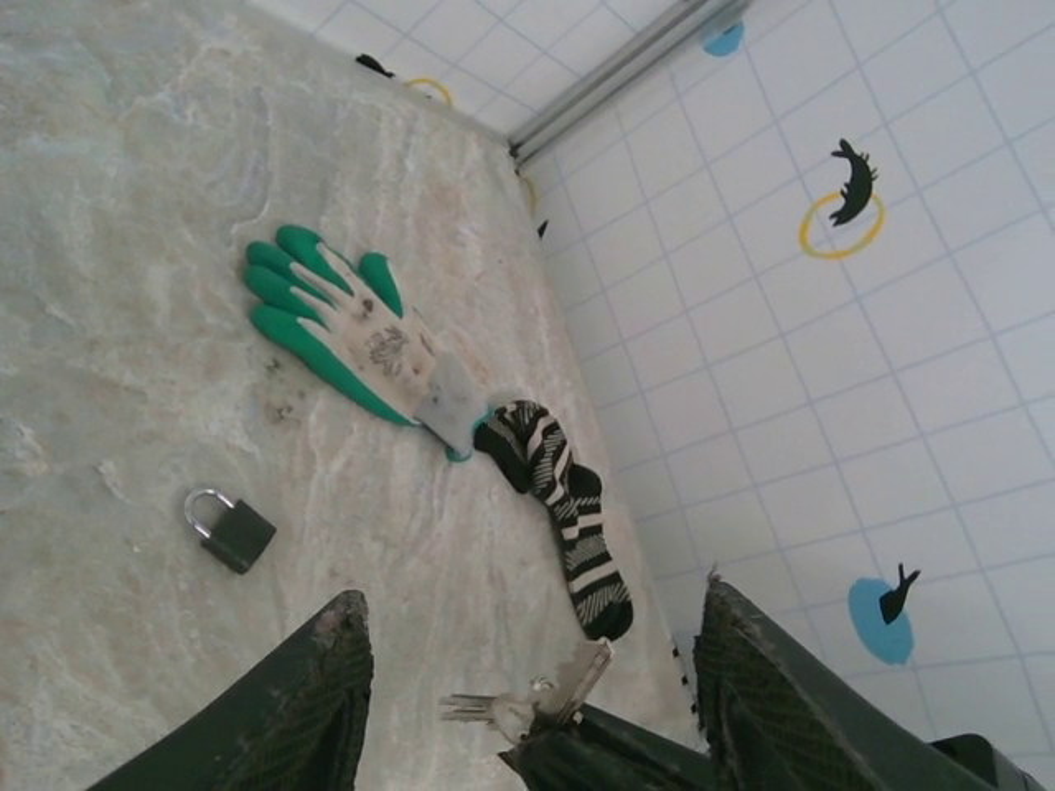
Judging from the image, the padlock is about 5.0 cm long.
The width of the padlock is 3.1 cm.
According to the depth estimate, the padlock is 35.2 cm from the camera.
